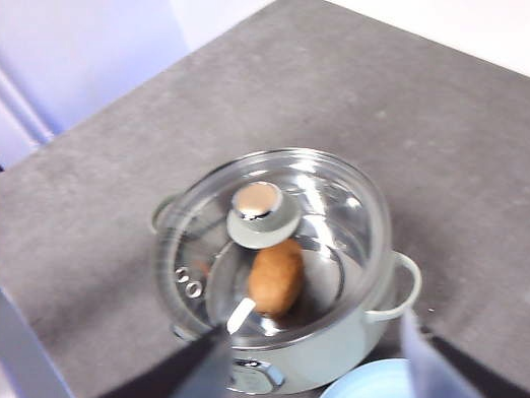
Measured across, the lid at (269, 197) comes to 0.23 meters.
